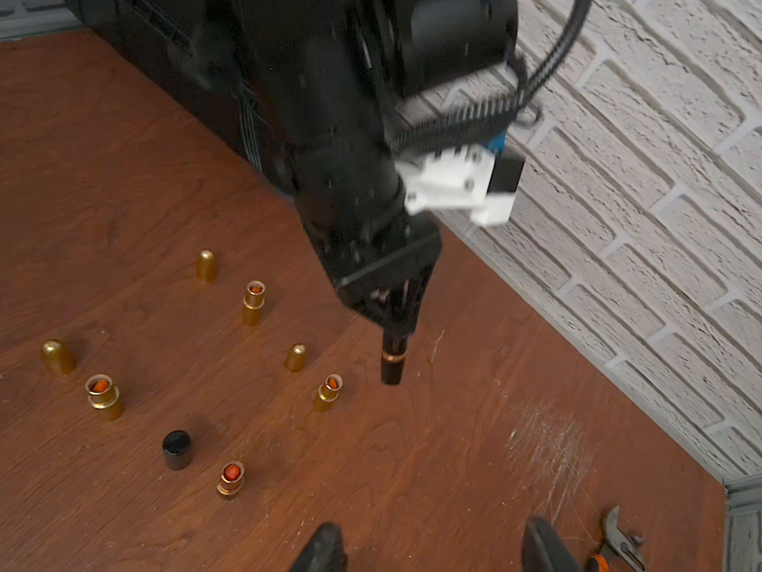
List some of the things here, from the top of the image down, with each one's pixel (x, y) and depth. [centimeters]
- brass cylindrical fitting: [207, 262]; 44.2 cm
- black cylindrical cap: [394, 347]; 31.7 cm
- brass cylindrical fitting: [56, 356]; 34.5 cm
- brass cylindrical fitting: [103, 395]; 32.8 cm
- brass cylindrical fitting: [326, 395]; 42.1 cm
- black cylindrical cap: [176, 445]; 34.1 cm
- brass cylindrical fitting: [229, 484]; 33.0 cm

